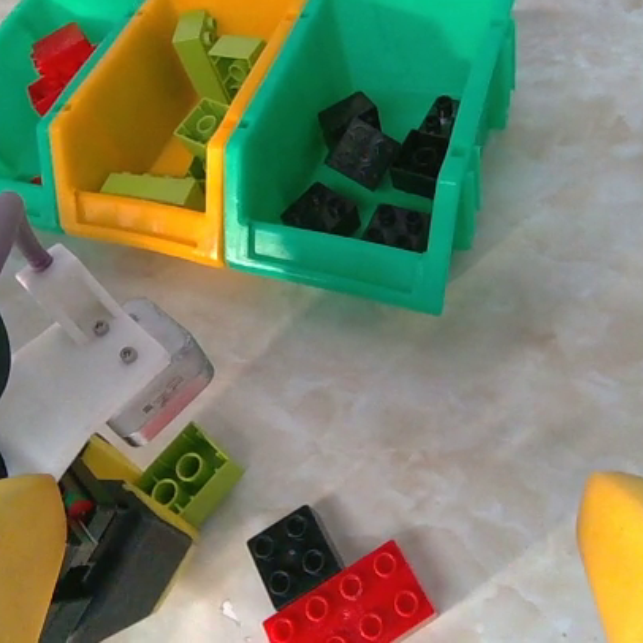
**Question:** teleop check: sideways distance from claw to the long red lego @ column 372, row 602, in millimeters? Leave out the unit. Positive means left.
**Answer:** -21

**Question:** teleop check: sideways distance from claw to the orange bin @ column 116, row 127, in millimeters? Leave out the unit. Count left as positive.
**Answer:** +130

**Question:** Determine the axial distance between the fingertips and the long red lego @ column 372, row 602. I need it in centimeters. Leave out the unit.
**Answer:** 9.5

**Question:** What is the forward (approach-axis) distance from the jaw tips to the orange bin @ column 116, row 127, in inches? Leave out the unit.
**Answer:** 13.2

